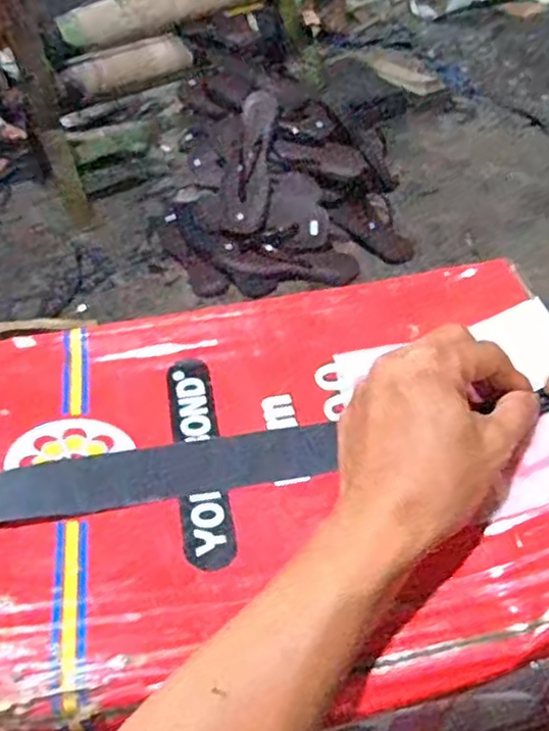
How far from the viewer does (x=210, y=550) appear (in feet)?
1.14

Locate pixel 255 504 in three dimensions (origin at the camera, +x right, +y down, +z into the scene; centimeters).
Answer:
(-0.9, 7.3, 36.6)

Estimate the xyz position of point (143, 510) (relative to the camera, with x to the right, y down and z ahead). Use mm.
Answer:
(-67, 75, 360)

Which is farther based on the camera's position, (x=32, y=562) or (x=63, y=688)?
(x=32, y=562)

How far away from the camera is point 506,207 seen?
1.42 meters

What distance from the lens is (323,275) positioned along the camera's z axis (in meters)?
1.28

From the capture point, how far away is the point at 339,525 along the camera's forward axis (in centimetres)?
30.3

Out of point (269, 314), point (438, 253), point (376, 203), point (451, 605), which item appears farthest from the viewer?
point (438, 253)

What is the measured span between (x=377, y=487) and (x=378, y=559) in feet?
0.11

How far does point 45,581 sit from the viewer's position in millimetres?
322

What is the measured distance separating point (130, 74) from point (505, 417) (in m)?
1.25

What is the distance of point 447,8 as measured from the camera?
2.03 metres

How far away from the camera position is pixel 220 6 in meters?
1.43

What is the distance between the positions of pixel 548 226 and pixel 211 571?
1248 millimetres

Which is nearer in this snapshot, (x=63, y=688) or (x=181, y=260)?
(x=63, y=688)

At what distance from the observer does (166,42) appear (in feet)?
4.56

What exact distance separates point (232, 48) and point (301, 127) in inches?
11.72

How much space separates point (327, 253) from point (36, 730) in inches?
42.02

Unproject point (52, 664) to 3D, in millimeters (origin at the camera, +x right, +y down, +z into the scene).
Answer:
(-92, 124, 294)

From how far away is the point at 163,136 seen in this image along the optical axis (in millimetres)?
1666

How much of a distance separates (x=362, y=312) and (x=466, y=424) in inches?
6.06

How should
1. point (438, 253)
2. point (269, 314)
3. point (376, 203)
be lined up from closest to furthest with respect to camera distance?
1. point (269, 314)
2. point (376, 203)
3. point (438, 253)

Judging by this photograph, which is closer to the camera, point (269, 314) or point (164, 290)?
point (269, 314)
